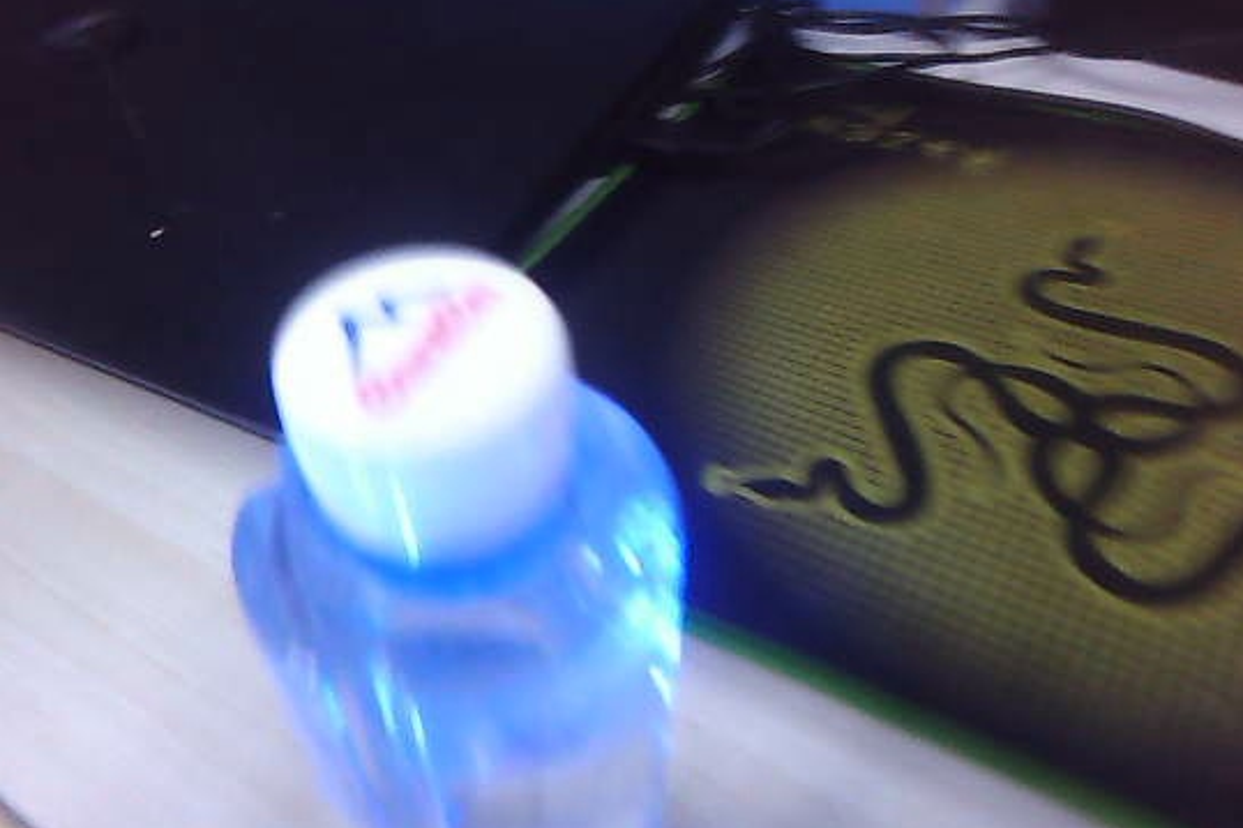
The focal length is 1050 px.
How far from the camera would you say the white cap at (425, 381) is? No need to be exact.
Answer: 0.11 m
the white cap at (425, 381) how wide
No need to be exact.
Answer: 0.03 m
